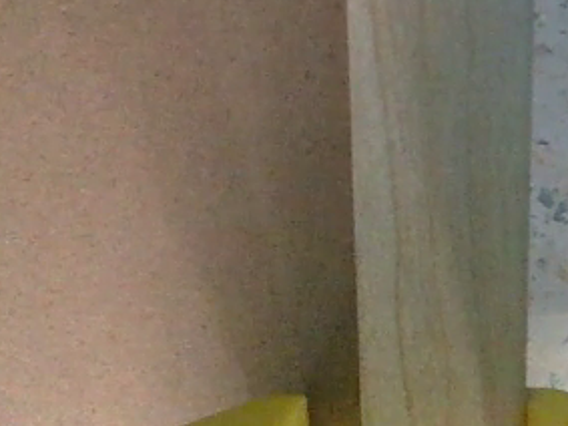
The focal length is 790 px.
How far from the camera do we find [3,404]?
5.12 inches

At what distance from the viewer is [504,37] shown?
0.249ft

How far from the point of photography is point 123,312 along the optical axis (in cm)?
12.0

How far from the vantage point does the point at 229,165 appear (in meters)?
0.109

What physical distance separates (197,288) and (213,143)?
21 mm

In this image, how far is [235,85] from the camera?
10.6 centimetres

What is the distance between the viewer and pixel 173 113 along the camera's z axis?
0.109 metres

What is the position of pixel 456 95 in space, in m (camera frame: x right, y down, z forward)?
(0.018, -0.012, 0.078)

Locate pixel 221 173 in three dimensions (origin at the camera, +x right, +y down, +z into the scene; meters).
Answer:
(-0.008, -0.006, 0.110)

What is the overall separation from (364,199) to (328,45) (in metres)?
0.027

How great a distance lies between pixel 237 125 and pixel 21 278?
0.136 feet

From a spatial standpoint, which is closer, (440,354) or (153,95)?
(440,354)

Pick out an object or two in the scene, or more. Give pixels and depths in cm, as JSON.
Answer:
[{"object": "backing board", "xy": [31, 53], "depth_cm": 11.2}]

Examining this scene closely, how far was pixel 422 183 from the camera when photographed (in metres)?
0.081

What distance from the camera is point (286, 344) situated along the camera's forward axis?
4.51 inches

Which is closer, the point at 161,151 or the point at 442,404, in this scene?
the point at 442,404

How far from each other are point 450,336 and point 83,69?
0.202 ft
